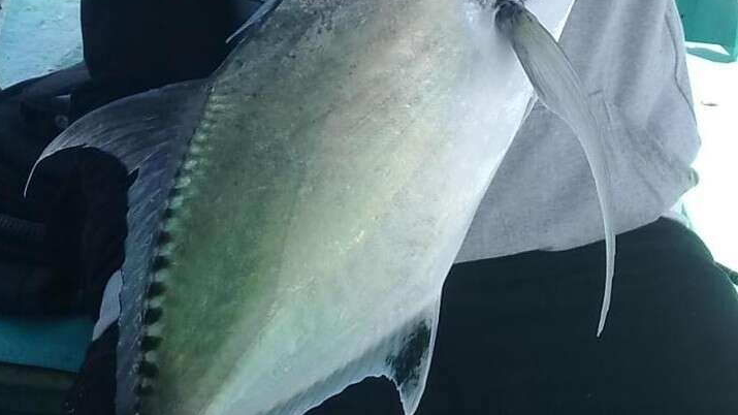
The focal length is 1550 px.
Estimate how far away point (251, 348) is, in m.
0.893
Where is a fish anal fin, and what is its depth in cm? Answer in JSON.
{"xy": [372, 364], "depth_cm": 91.3}
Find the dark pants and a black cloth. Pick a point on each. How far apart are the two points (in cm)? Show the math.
Dark pants: pixel (531, 409), depth ~ 109.1 cm
Black cloth: pixel (18, 220), depth ~ 135.0 cm
Offset in the image plane ~ 42.5 cm
Depth offset = 135.0 - 109.1 = 25.9 cm
Straight-line distance = sqrt(offset in the image plane**2 + depth offset**2) = sqrt(42.5**2 + 25.9**2) = 49.8 cm
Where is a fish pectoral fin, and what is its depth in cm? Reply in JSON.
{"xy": [567, 107], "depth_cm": 84.4}
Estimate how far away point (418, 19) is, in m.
0.874
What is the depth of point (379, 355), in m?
0.912
